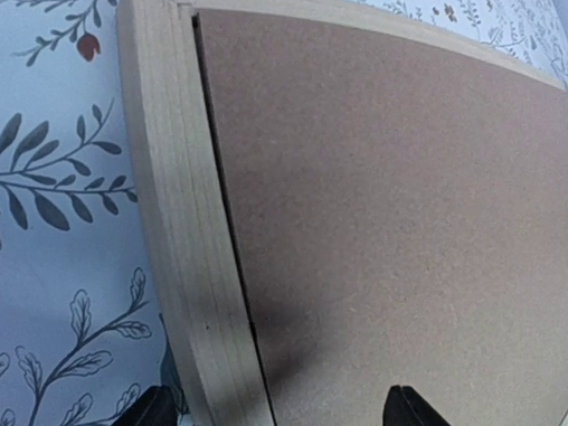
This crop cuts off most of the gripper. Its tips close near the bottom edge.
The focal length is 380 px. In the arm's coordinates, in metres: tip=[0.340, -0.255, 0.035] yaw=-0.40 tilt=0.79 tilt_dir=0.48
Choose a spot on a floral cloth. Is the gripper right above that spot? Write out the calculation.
Floral cloth: at (45, 339)
Going straight down, the gripper lands at: (258, 394)
Offset right in the picture ≈ -0.060 m
Offset up in the picture ≈ 0.015 m
Picture right, in the arm's axes = (cos(yaw), sin(yaw)) = (cos(-0.40), sin(-0.40)) = (0.921, -0.389)
Picture up, in the arm's axes = (-sin(yaw), cos(yaw)) = (0.389, 0.921)
Move = offset right × picture right + offset up × picture up = -0.060 × (0.921, -0.389) + 0.015 × (0.389, 0.921) = (-0.049, 0.037) m
New position = tip + move = (0.340, -0.255) + (-0.049, 0.037) = (0.291, -0.218) m
Length of the move = √((-0.049)² + 0.037²) = 0.061 m
Lined up (within 0.02 m)? 0.061 ≥ 0.02, so no
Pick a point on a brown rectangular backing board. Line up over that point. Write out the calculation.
Brown rectangular backing board: at (403, 179)
Going straight down, the gripper lands at: (258, 394)
Offset right in the picture ≈ 0.067 m
Offset up in the picture ≈ 0.073 m
Picture right, in the arm's axes = (cos(yaw), sin(yaw)) = (cos(-0.40), sin(-0.40)) = (0.921, -0.389)
Picture up, in the arm's axes = (-sin(yaw), cos(yaw)) = (0.389, 0.921)
Move = offset right × picture right + offset up × picture up = 0.067 × (0.921, -0.389) + 0.073 × (0.389, 0.921) = (0.090, 0.041) m
New position = tip + move = (0.340, -0.255) + (0.090, 0.041) = (0.430, -0.214) m
Length of the move = √(0.090² + 0.041²) = 0.099 m
Lined up before the move (within 0.02 m)? 0.099 ≥ 0.02, so no
